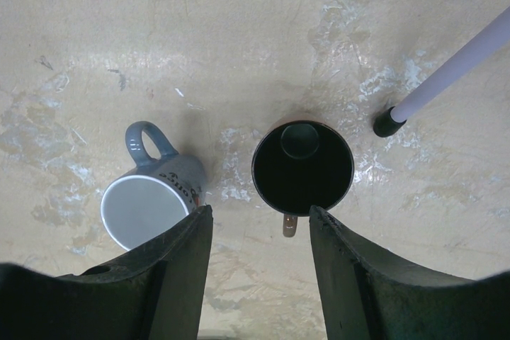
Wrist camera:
Seen from the wrist camera, the grey mug at [148, 202] is offset from the fingertips by 8.1 centimetres left.
The distance from the fingertips to the dark mug at [302, 168] is 13.9 centimetres.
Seen from the wrist camera, the tripod leg is offset from the fingertips by 11.7 centimetres right.
Along where the gripper points, the separation between its tips and the tripod leg is 9.1 centimetres.
